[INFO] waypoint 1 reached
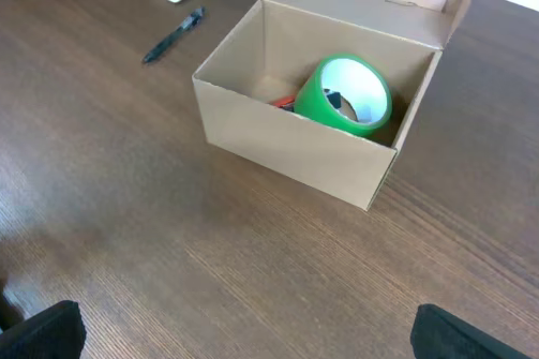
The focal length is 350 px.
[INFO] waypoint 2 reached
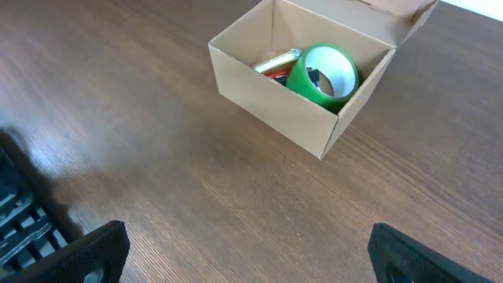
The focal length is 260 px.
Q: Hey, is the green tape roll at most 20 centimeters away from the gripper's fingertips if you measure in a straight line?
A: No.
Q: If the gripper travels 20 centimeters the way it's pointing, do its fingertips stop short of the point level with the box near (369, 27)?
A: Yes.
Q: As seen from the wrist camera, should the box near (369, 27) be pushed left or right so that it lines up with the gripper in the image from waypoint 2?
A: Left.
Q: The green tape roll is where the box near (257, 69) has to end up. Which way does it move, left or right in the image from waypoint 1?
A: Right.
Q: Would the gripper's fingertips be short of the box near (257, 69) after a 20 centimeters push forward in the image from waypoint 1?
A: Yes.
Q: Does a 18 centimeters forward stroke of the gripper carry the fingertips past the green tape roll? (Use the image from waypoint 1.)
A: No.
